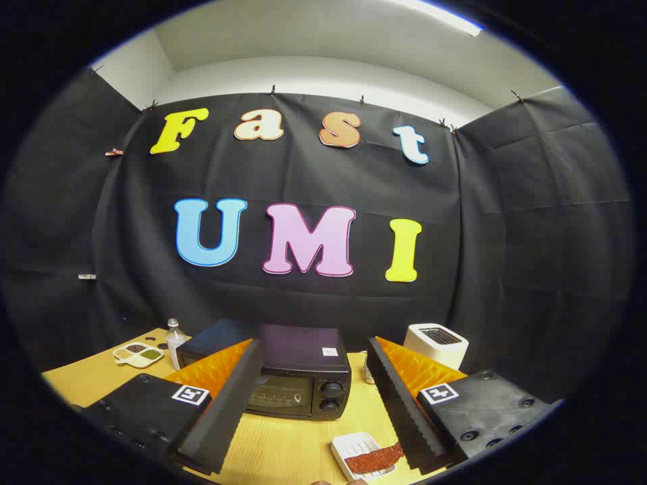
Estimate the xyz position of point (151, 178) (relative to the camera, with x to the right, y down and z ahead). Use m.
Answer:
(-0.822, -0.371, 0.781)

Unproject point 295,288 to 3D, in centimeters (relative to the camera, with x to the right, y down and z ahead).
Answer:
(-10.9, 20.8, 84.5)

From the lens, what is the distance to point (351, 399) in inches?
16.19

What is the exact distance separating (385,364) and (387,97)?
155.3 centimetres

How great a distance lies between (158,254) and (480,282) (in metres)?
1.52

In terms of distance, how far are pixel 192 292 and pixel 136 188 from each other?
65.7 cm

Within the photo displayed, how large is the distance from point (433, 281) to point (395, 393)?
1010 millimetres

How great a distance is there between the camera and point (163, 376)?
37.0 centimetres

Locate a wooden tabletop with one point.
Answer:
(281, 448)

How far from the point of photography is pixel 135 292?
0.70 metres

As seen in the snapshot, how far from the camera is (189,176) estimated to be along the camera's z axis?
0.82 meters

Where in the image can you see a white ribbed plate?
(352, 446)

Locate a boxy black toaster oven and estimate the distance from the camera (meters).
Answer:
[296,380], 0.306 meters

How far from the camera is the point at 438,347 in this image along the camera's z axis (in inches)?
16.80

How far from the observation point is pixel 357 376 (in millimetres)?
533

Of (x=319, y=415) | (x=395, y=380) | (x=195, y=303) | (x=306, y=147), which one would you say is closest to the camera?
(x=395, y=380)

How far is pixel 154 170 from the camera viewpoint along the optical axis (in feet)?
2.58

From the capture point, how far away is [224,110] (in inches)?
34.56

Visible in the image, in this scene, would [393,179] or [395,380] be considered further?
[393,179]
